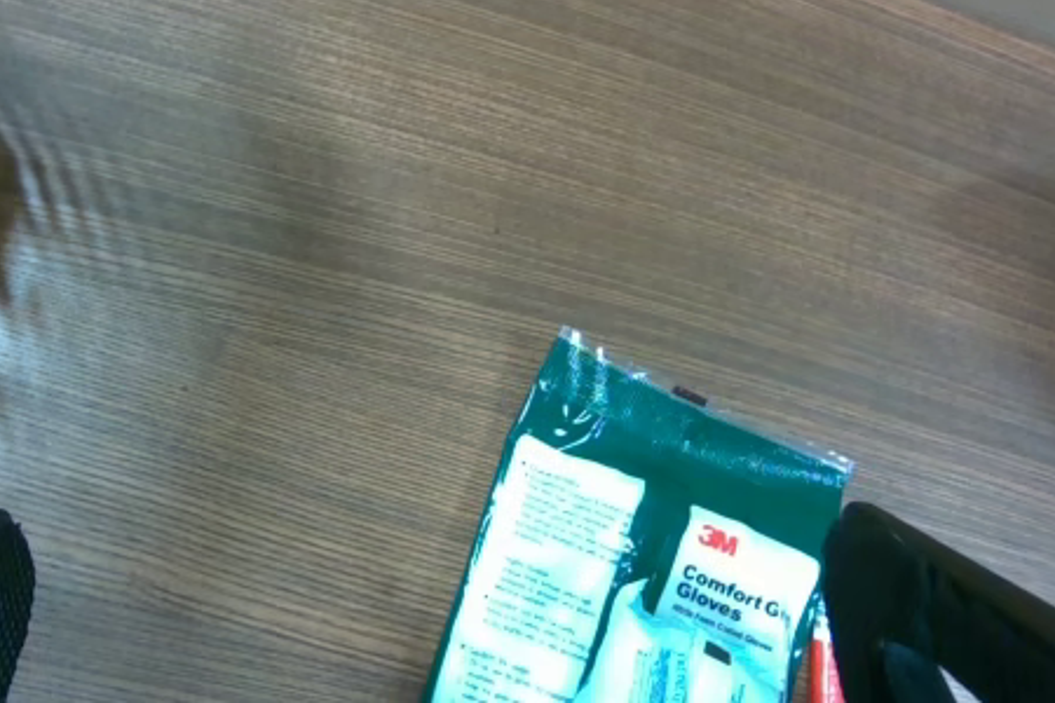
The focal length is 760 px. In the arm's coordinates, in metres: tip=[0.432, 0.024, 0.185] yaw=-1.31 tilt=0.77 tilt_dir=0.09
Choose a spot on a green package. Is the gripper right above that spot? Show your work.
Green package: pixel (638, 594)
Going straight down, the gripper lands at: (336, 529)
Error right in the image: about 0.111 m
Error up in the image: about -0.021 m
Image right, in the arm's axes = (cos(yaw), sin(yaw)) = (cos(-1.31), sin(-1.31)) = (0.258, -0.966)
Image up, in the arm's axes = (-sin(yaw), cos(yaw)) = (0.966, 0.258)
Move = error right * image right + error up * image up = 0.111 * (0.258, -0.966) + (-0.021) * (0.966, 0.258) = (0.008, -0.113) m
Target = tip + move = (0.432, 0.024) + (0.008, -0.113) = (0.440, -0.089) m
Distance to move = sqrt(0.008^2 + (-0.113)^2) = 0.113 m
Lined up (within 0.02 m)? 0.113 >= 0.02, so no
